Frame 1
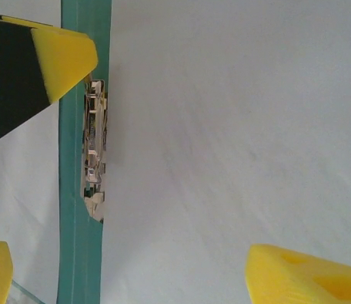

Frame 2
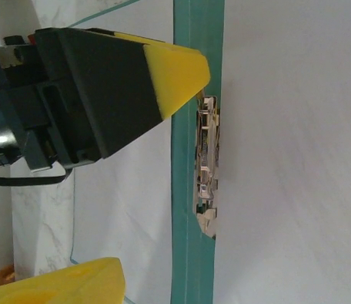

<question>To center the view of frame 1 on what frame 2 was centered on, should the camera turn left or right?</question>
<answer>left</answer>
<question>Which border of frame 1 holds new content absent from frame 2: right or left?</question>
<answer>right</answer>
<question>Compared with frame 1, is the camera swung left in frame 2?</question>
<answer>yes</answer>
